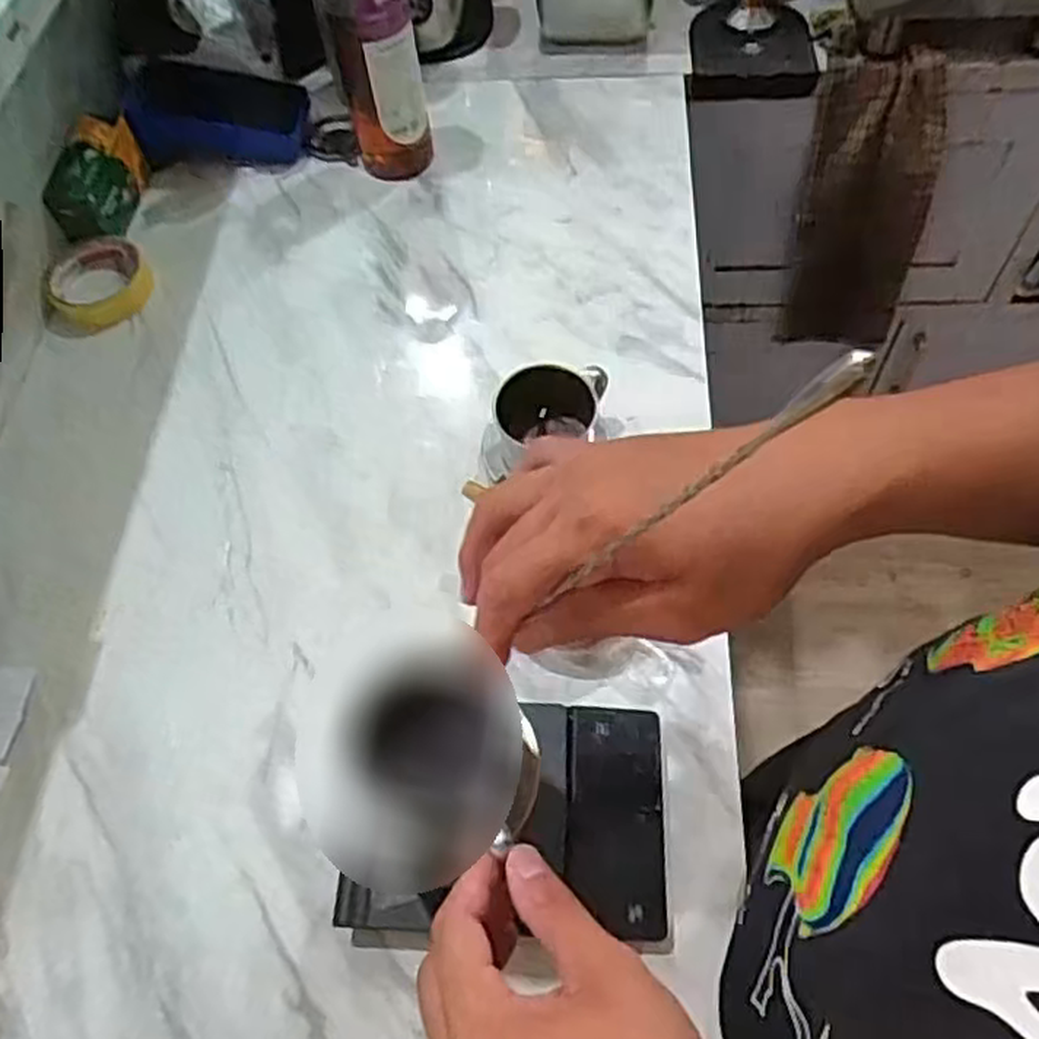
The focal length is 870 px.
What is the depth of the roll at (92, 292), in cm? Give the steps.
Opposite edges: (43, 286), (154, 286)
Real size ~ 9.8 cm
Size in the image = 154 - 43 = 111 px
Depth = focal length * real size / size in the image = 870 * 9.8 / 111 = 76.8 cm
